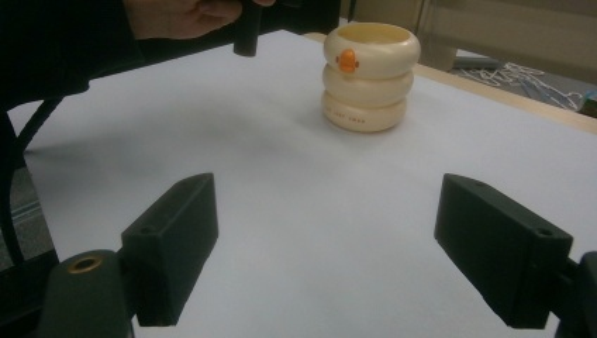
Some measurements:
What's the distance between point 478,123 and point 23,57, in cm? 45.4 centimeters.
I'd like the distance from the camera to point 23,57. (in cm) 23.5 centimeters.
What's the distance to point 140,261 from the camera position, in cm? 6.5 centimeters.
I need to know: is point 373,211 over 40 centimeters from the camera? No.
